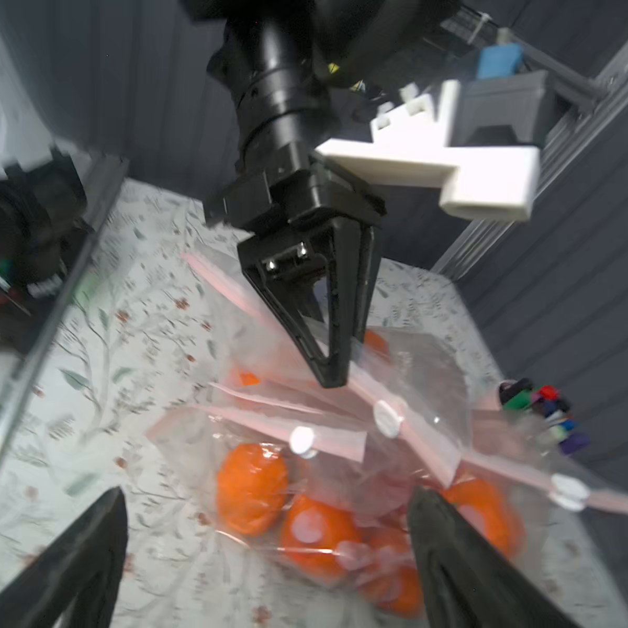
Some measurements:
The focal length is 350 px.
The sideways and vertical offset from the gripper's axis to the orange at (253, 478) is 2.1 cm left and 18.1 cm down.
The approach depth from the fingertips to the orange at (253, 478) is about 15.7 cm.
